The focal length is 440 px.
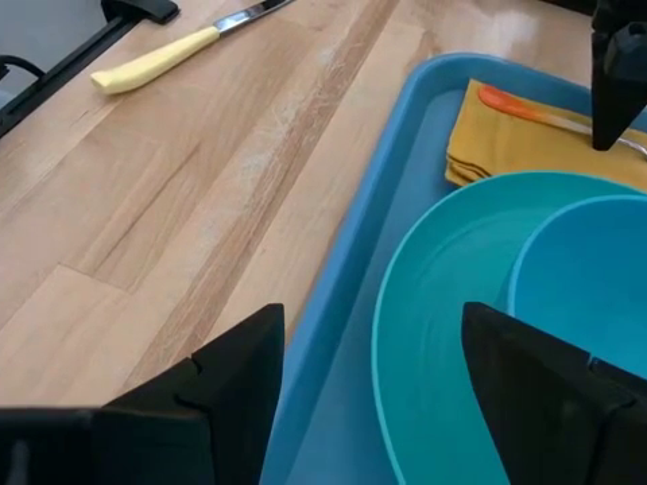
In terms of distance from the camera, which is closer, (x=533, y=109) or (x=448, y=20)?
(x=533, y=109)

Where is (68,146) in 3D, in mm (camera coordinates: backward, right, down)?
(-283, -165, -62)

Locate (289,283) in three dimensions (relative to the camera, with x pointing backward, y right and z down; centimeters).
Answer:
(-24.6, -1.9, 2.3)

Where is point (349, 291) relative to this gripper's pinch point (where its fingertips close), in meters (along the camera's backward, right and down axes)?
(-0.131, 0.003, 0.008)

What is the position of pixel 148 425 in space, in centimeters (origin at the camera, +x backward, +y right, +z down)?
(-4.4, -1.8, 1.8)

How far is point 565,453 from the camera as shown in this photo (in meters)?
0.067

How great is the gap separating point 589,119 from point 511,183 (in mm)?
142

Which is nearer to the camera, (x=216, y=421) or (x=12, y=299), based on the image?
(x=216, y=421)

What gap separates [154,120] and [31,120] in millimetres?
78

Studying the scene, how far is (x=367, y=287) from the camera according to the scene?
250 millimetres

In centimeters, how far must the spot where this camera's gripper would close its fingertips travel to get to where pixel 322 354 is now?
11.7

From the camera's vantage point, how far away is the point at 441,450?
0.197 m

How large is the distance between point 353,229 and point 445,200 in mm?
55

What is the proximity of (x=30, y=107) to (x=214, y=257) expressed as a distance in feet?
0.579

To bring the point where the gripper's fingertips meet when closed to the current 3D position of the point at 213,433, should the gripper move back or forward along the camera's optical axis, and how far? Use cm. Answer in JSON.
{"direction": "back", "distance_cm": 4.8}

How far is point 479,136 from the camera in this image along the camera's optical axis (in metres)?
0.314

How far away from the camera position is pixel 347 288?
0.777ft

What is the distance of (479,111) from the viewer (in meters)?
0.329

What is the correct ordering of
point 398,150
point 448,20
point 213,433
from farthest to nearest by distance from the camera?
point 448,20, point 398,150, point 213,433

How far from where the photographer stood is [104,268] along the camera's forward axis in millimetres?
239

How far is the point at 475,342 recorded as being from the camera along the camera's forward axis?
0.097 meters

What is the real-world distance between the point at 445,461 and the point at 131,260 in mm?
191

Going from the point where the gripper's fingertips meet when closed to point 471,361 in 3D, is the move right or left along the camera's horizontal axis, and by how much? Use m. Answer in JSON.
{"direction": "right", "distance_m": 0.022}

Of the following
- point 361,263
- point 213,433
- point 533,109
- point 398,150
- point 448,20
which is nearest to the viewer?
point 213,433

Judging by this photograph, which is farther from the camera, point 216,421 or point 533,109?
point 533,109

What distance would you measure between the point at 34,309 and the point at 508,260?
0.257 m

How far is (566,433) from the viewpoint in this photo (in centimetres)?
6.6
